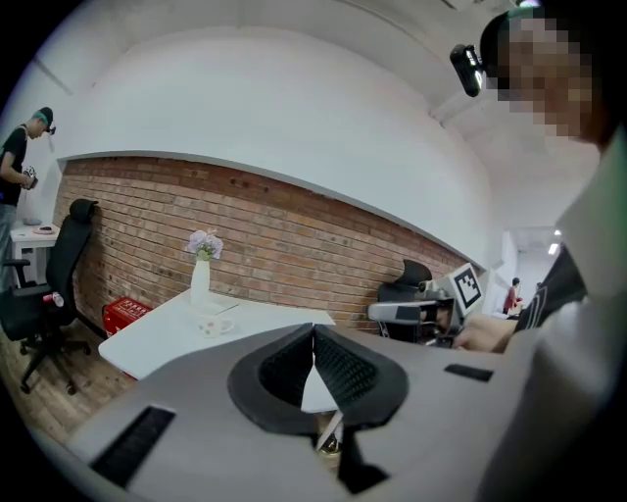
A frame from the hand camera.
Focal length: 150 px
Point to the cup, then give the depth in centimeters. [217, 326], 39.9 centimeters
